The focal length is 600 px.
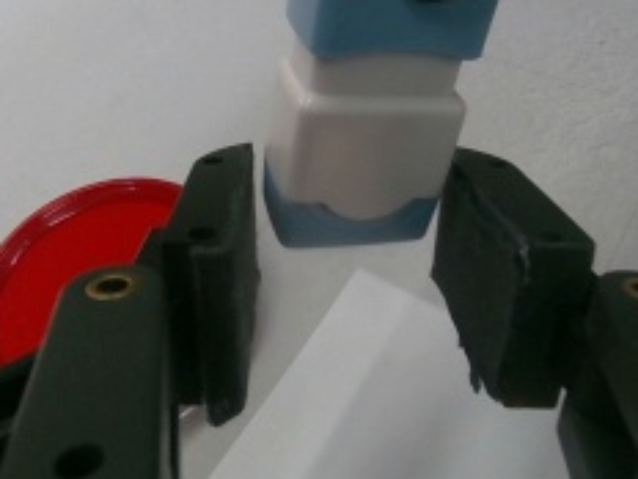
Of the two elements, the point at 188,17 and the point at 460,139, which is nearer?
the point at 460,139

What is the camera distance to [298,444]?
0.14 m

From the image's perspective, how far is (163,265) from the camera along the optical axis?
0.08m

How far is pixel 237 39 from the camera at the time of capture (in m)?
0.24

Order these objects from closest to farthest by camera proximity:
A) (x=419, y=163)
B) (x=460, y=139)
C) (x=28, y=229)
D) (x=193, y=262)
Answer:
1. (x=193, y=262)
2. (x=419, y=163)
3. (x=28, y=229)
4. (x=460, y=139)

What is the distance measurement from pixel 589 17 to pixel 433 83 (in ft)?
0.54

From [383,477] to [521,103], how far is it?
0.429ft

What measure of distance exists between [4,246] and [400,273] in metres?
0.11

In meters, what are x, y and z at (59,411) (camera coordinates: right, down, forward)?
(-0.025, 0.016, 0.055)

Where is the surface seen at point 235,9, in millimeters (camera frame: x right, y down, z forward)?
(-35, -97, 251)

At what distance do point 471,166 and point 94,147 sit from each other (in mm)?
153

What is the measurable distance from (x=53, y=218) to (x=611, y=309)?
0.15 metres

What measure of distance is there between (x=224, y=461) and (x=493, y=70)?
0.16 m

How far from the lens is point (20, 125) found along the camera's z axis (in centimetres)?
22.3

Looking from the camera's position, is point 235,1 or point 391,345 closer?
point 391,345

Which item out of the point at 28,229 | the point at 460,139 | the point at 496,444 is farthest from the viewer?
the point at 460,139

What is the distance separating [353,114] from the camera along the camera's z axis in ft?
0.31

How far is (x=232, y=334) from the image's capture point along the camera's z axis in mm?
82

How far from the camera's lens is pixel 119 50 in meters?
0.24

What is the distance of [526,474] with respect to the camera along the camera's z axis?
13.4 cm

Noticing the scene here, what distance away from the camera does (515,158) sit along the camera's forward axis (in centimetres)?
18.8

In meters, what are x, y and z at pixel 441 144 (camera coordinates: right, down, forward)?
(0.020, -0.016, 0.099)

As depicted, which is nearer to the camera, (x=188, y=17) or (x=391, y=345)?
(x=391, y=345)
